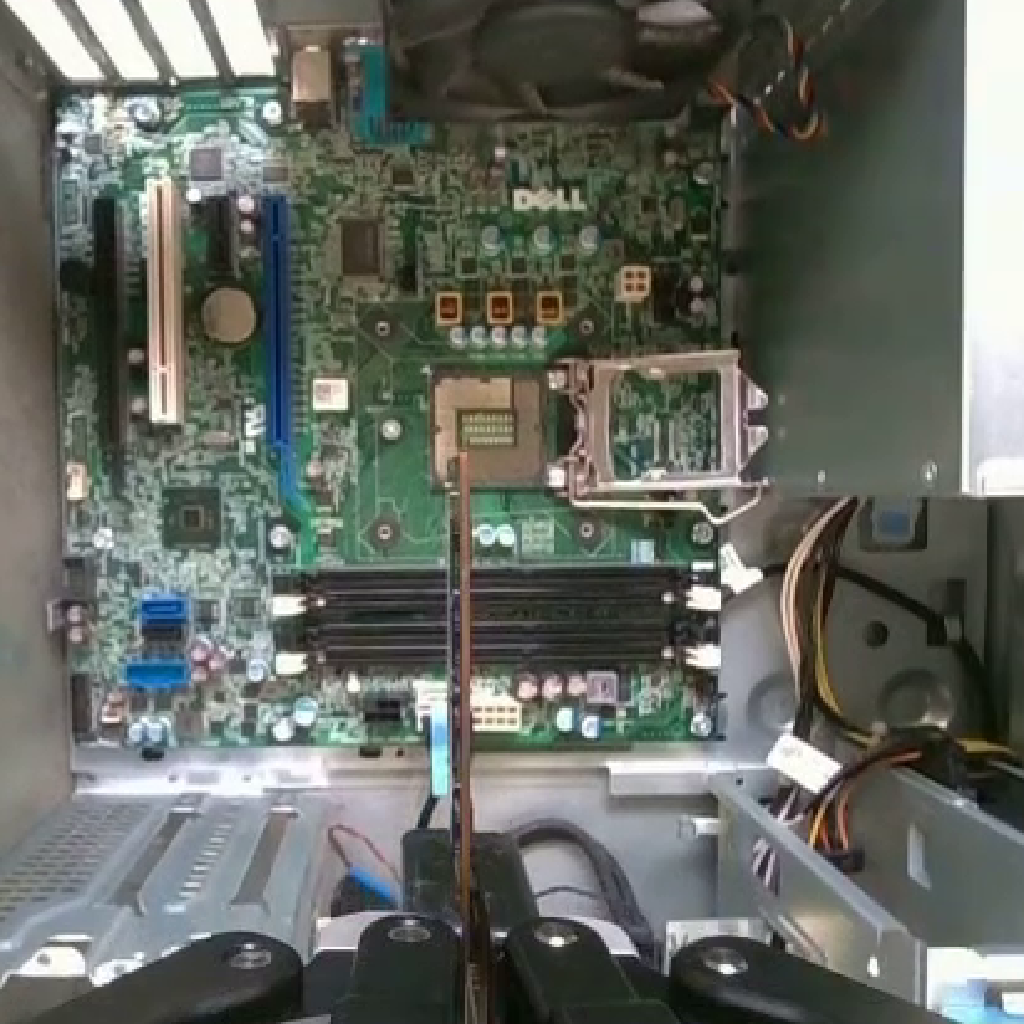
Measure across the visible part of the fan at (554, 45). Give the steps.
Real span ≈ 9.1 cm
Opposite edges: (388, 45), (731, 45)
Span in pixels = 731 − 388 = 343 px
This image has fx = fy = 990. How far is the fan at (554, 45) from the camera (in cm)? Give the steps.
Distance from the camera = focal length × real span ÷ span in pixels = 990 × 9.1 ÷ 343 = 26.3 cm
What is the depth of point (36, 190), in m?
0.350
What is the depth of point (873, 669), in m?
0.378
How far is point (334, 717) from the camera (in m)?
0.370
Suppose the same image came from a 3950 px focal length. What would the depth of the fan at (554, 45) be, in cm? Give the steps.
Distance from the camera = focal length × real span ÷ span in pixels = 3950 × 9.1 ÷ 343 = 104.8 cm
